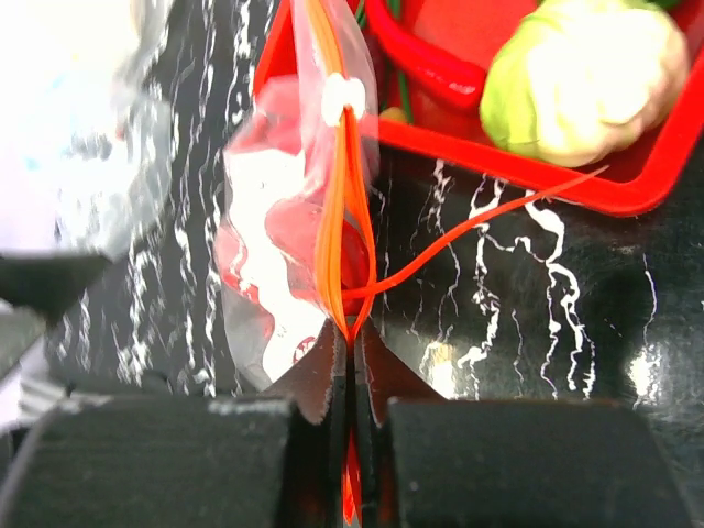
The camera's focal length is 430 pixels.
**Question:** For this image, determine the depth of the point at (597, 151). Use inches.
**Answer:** 8.6

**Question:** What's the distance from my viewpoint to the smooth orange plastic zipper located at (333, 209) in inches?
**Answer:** 5.2

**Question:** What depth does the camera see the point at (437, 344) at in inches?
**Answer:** 12.7

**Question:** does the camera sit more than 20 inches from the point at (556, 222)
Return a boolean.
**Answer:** False

